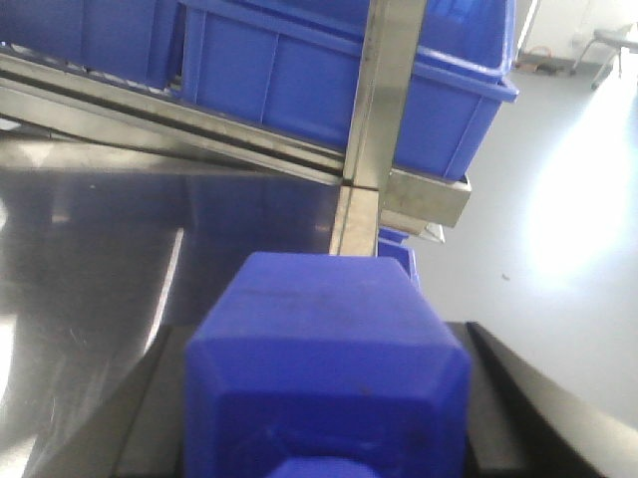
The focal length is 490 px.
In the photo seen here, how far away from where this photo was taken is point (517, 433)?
0.256 ft

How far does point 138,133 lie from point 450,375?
69.4cm

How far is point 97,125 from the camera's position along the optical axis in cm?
68.6

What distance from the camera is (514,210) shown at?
246.3 centimetres

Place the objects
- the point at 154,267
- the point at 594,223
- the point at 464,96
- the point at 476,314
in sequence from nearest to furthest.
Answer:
the point at 154,267 < the point at 464,96 < the point at 476,314 < the point at 594,223

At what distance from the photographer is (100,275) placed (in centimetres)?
46.3

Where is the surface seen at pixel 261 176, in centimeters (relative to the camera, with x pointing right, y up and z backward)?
(-8.1, 6.5, -68.3)

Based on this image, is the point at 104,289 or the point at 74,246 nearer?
the point at 104,289

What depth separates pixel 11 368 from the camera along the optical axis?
362 millimetres

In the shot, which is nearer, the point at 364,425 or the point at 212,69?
the point at 364,425

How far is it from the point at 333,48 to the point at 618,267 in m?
1.981

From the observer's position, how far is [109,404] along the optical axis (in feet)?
0.271

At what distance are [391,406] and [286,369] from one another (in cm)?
1.5

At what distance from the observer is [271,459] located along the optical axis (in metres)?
0.067

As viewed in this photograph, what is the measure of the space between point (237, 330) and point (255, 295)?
0.016m

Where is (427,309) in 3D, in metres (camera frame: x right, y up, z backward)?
(0.019, -0.015, -0.087)

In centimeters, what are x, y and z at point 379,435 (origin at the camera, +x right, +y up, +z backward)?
(0.8, -2.9, -6.6)

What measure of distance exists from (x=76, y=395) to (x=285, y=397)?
34.8cm

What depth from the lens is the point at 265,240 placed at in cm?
55.3

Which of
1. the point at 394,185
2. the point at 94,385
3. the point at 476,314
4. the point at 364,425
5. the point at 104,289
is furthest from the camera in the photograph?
the point at 476,314

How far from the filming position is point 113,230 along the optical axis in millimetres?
527

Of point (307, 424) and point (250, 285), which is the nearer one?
point (307, 424)
